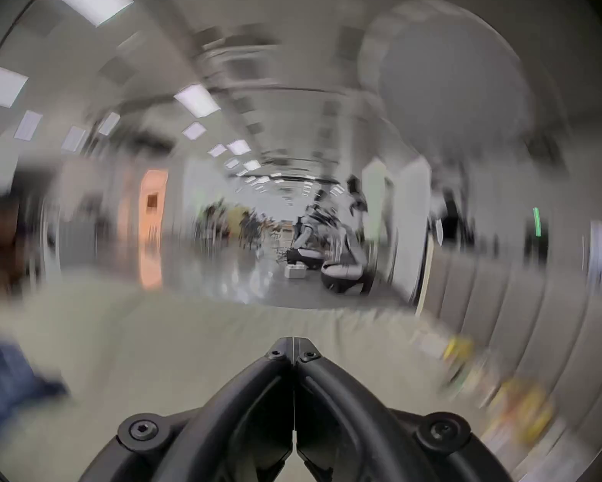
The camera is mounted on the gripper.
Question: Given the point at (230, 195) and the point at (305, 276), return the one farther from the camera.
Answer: The point at (230, 195).

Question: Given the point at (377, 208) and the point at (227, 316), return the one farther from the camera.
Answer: The point at (377, 208).

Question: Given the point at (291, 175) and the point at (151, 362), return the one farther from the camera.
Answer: The point at (291, 175).

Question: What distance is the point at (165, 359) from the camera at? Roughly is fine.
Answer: 42 centimetres.

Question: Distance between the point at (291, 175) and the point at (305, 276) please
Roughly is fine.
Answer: 311 centimetres.

